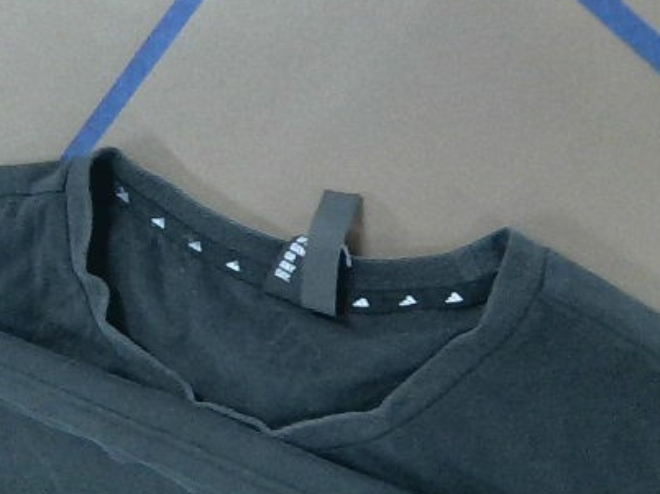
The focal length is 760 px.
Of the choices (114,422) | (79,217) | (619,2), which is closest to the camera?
(619,2)

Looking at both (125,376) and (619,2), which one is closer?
(619,2)

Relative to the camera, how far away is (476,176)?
0.307m

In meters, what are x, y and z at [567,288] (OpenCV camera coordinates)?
(0.090, 0.016, 0.295)

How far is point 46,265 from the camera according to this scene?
1.139 feet

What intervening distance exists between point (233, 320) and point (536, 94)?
0.155 m

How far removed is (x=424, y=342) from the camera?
12.23 inches

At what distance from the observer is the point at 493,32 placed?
30.1 cm

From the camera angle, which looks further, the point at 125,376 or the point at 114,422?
the point at 125,376

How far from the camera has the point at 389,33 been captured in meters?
0.309

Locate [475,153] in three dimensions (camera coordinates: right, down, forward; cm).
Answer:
(5.7, -3.7, 30.6)

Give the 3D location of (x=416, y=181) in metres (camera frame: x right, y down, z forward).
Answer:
(0.035, -0.026, 0.312)

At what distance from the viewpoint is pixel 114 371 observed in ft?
1.126

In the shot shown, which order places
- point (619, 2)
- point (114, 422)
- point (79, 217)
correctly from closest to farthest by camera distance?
point (619, 2) < point (114, 422) < point (79, 217)

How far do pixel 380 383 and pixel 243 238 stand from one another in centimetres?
8.4

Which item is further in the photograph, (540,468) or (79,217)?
(79,217)

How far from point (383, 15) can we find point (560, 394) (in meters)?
0.164

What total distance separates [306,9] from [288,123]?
0.046 m

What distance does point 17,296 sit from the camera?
35.2 centimetres

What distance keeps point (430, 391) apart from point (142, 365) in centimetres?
12.9

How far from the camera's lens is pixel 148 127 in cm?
33.5

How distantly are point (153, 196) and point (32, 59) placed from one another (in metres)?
0.086

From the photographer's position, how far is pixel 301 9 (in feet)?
1.037
